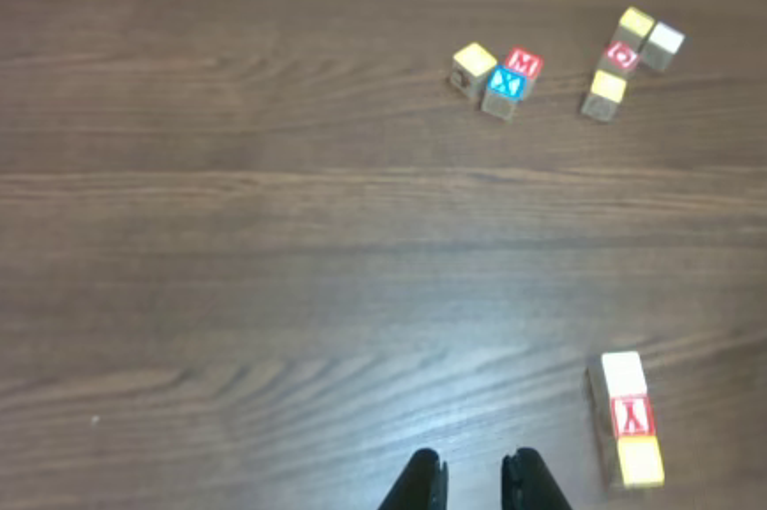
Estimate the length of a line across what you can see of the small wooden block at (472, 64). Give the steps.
Actual size ≈ 4.3 cm
Edges: (460, 89), (481, 47)
Size in pixels = √((481 - 460)² + (89 - 47)²) = 47 px
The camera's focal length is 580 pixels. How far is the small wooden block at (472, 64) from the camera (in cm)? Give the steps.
Depth = focal length · actual size / size in pixels = 580 · 4.3 / 47 = 53.1 cm
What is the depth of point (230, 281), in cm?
42.4
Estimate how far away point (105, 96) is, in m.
0.470
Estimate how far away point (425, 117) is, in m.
0.521
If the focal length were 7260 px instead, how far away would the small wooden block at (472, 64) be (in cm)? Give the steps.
Depth = focal length · actual size / size in pixels = 7260 · 4.3 / 47 = 664.2 cm
